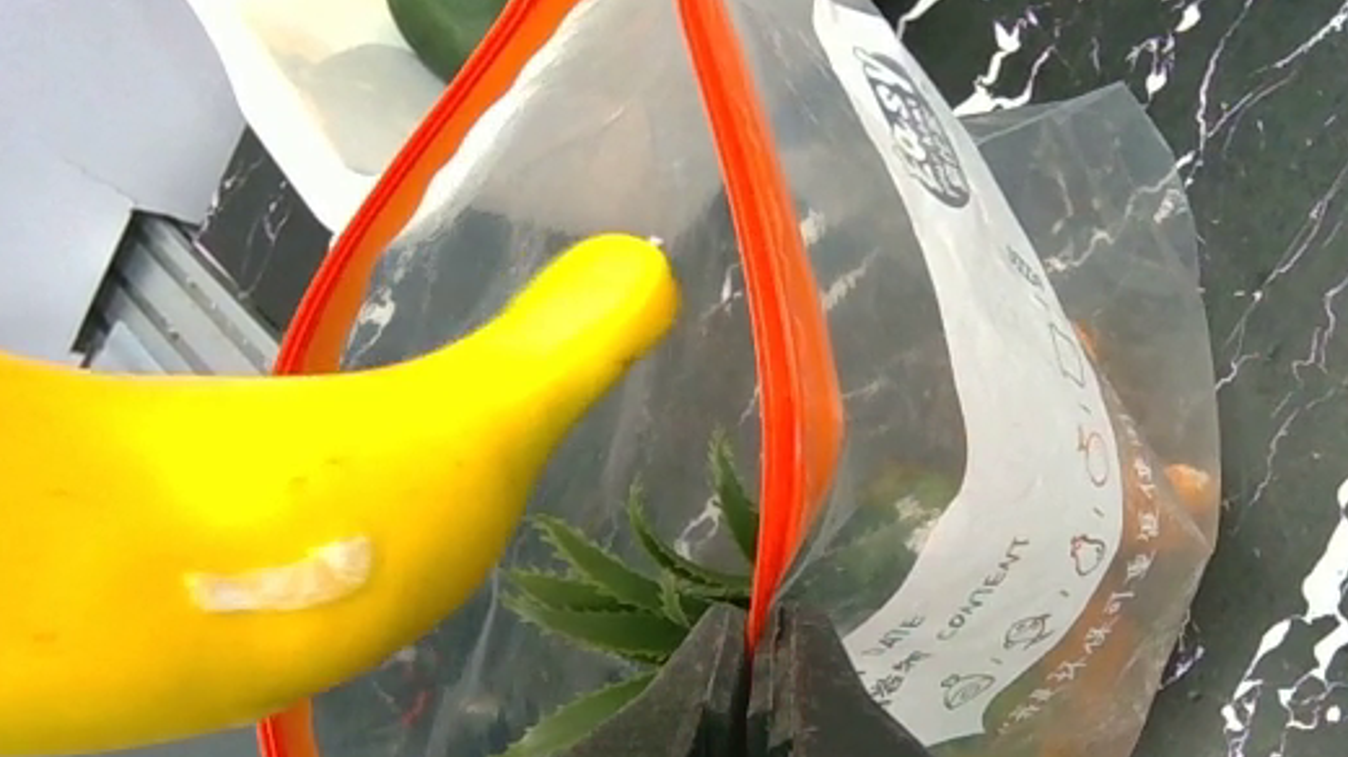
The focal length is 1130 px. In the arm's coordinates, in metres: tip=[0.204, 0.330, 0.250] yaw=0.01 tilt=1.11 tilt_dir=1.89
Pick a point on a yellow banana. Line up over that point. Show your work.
Yellow banana: at (58, 561)
Where the gripper would land: (1163, 640)
Error right in the image ≈ -0.013 m
Error up in the image ≈ 0.004 m
Image right, in the arm's axes = (cos(yaw), sin(yaw)) = (cos(0.01), sin(0.01)) = (1.000, 0.010)
Image up, in the arm's axes = (-sin(yaw), cos(yaw)) = (-0.010, 1.000)
Move = error right × image right + error up × image up = -0.013 × (1.000, 0.010) + 0.004 × (-0.010, 1.000) = (-0.013, 0.004) m
Target = tip + move = (0.204, 0.330) + (-0.013, 0.004) = (0.191, 0.334) m
Length of the move = √((-0.013)² + 0.004²) = 0.014 m
Already lined up (within 0.02 m)? 0.014 < 0.02, so yes
